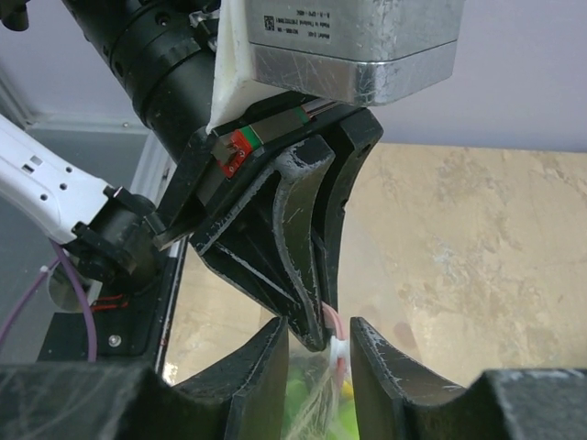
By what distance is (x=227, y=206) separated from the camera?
0.16 meters

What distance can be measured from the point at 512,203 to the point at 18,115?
2.634 ft

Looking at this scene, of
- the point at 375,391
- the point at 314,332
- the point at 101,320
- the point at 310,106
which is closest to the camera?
the point at 375,391

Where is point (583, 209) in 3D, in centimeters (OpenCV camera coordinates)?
(46.6, -1.7, 60.0)

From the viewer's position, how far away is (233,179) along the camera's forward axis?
136 mm

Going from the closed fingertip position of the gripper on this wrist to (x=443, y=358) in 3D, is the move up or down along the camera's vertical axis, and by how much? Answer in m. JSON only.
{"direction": "down", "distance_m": 0.132}

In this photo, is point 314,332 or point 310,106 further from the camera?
point 314,332

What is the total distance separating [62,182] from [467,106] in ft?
1.90

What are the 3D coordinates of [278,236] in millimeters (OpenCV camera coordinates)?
(-5, 7, 153)

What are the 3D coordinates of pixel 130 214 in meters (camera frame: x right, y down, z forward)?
(-0.167, -0.005, 0.424)

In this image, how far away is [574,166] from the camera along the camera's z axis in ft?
2.14

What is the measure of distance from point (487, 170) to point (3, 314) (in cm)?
71.5

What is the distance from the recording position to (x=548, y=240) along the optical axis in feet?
1.86

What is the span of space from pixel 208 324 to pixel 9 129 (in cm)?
28.5

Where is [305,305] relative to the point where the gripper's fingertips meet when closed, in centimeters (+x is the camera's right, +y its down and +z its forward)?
(-0.3, 0.2, 4.0)

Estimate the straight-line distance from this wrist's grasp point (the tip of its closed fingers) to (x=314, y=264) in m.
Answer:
0.04

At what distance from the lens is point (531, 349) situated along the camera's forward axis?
476mm

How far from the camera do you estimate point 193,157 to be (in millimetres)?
142

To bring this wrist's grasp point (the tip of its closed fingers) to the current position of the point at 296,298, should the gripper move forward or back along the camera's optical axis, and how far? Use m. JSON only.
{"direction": "forward", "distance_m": 0.046}

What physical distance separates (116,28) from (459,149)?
0.62 meters

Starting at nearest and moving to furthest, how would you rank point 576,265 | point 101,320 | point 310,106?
point 310,106 < point 101,320 < point 576,265

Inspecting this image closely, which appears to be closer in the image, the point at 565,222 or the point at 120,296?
the point at 120,296

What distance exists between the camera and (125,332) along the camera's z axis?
48.2cm

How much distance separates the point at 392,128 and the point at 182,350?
47.9cm

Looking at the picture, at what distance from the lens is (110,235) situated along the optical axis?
0.41 metres

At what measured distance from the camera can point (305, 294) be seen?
181 mm

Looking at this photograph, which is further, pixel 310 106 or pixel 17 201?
pixel 17 201
